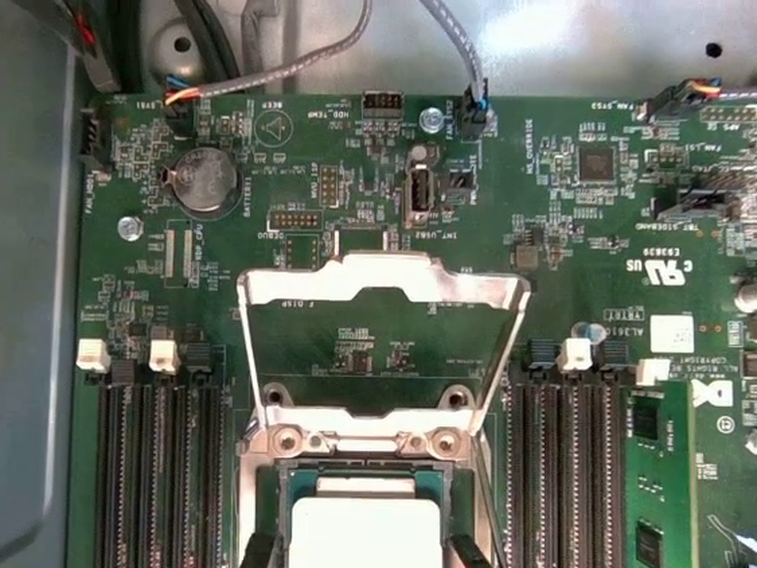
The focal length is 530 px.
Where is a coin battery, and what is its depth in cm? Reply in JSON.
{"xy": [205, 179], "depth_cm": 16.2}
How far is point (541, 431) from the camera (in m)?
0.158
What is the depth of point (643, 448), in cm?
14.7
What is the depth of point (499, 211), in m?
0.166
